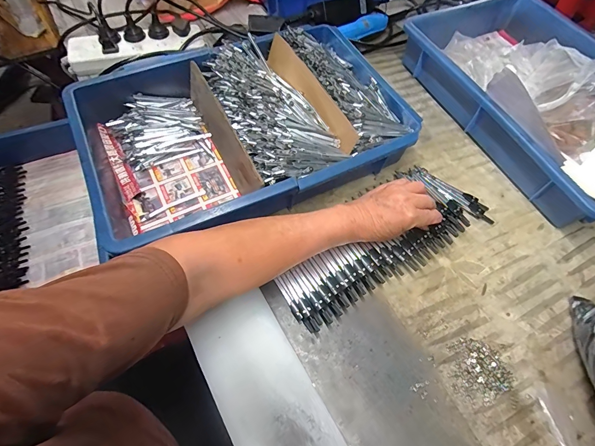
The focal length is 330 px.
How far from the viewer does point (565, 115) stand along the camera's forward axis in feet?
1.629

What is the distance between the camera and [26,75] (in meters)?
1.185

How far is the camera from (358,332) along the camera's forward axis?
15.11 inches

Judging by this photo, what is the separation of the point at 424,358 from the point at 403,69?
512mm

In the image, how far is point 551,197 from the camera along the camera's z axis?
1.498ft

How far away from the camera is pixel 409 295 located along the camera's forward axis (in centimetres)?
41.0

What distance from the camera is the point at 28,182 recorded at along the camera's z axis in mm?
619

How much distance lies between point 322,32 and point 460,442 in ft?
1.959

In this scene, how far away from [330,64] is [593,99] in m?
0.400

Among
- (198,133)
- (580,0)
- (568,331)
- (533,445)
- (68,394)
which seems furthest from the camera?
(580,0)

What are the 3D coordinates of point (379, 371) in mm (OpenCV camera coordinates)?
(91, 164, 365)

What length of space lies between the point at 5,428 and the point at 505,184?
0.594 meters

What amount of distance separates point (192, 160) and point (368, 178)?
0.865 ft

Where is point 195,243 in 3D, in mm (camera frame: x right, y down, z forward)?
(-92, 19, 295)

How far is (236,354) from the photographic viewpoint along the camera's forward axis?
34.5 cm

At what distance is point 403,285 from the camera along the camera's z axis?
1.360 feet

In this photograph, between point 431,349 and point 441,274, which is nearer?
point 431,349

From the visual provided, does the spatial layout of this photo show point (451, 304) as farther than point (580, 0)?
No

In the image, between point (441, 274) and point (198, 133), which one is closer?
point (441, 274)

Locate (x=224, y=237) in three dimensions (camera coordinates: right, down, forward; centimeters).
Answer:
(-6.9, 1.4, 30.8)

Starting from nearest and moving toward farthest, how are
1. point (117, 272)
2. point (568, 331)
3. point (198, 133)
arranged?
1. point (117, 272)
2. point (568, 331)
3. point (198, 133)

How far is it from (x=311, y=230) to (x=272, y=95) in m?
0.206

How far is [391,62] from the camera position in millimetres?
619
